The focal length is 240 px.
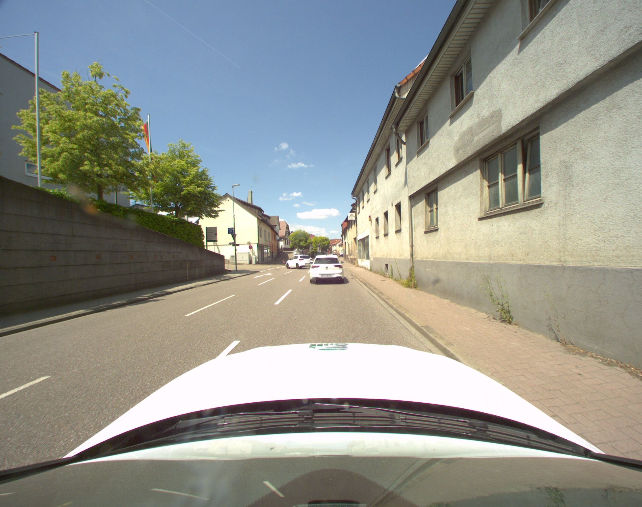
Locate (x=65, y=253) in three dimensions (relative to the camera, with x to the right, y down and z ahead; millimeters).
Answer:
(-8924, 46, 8233)

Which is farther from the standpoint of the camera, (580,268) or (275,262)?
(275,262)

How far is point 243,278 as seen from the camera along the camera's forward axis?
16.3m

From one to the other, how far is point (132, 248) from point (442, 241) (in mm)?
12886

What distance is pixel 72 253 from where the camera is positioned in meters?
8.47

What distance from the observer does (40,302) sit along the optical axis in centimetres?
751

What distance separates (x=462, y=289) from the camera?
569 centimetres

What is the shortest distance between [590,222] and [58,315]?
445 inches

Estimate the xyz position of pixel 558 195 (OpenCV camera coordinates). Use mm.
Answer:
(3249, -772, 3344)

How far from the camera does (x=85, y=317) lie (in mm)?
6481

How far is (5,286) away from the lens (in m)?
6.71

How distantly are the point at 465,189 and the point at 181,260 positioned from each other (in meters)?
15.2

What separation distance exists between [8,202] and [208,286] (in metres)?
7.19

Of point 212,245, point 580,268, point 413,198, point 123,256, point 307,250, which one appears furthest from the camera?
point 307,250

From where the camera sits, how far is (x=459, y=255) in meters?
5.77

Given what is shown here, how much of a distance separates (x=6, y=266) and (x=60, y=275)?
1.44 metres

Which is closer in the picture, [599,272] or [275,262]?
[599,272]

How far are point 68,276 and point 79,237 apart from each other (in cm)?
142

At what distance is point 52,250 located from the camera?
7.83 meters

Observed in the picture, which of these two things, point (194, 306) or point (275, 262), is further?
point (275, 262)

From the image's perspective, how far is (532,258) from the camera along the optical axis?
3.77 meters

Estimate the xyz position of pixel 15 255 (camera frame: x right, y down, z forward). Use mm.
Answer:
(-8916, 87, 6900)

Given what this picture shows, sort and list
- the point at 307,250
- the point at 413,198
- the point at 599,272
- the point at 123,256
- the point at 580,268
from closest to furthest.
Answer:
1. the point at 599,272
2. the point at 580,268
3. the point at 413,198
4. the point at 123,256
5. the point at 307,250
